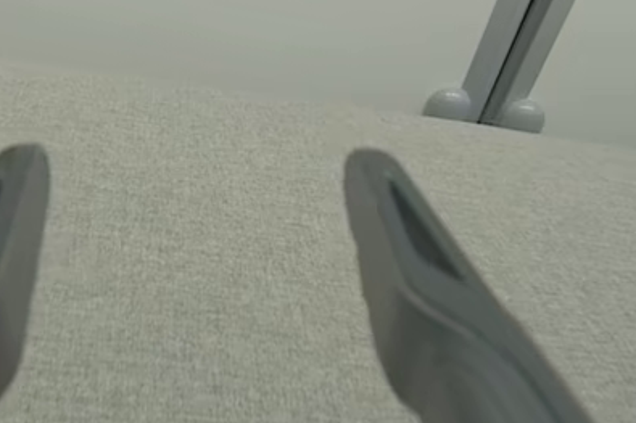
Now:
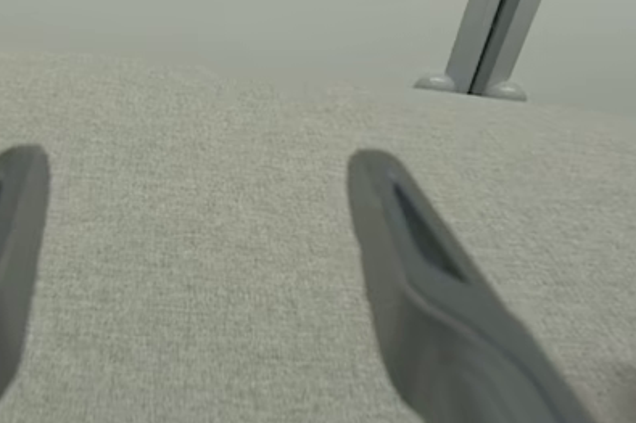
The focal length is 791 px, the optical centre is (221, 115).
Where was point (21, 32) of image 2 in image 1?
[16, 30]
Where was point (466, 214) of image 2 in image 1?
[519, 287]
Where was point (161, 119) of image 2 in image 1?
[177, 160]
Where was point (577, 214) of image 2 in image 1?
out of view
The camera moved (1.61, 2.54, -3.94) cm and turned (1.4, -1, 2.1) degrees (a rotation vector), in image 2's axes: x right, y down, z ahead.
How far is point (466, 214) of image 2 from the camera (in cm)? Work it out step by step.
Same point in image 1: (519, 287)
Lens distortion: small
Without the rotation = (519, 287) rotated by (-1.4, 1, -2.1) degrees = (543, 297)
Disparity in y = 297 − 214 = 83 px
Pixels from centre = 297 − 115 = 182 px
Depth = (focal length × move down − pixels from centre × move ahead) / disparity = (791 × 2.54 − 182 × (-3.94)) / 83 = (2009.14 − (-717.08)) / 83 = 2726.22 / 83 = 32.8 cm
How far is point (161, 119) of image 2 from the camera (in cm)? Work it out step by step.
Same point in image 1: (177, 160)
Lens distortion: small
Without the rotation = (177, 160) rotated by (-1.4, 1, -2.1) degrees = (193, 181)
Disparity in y = 181 − 119 = 62 px
Pixels from centre = 181 − 115 = 66 px
Depth = (focal length × move down − pixels from centre × move ahead) / disparity = (791 × 2.54 − 66 × (-3.94)) / 62 = (2009.14 − (-260.04)) / 62 = 2269.18 / 62 = 36.6 cm
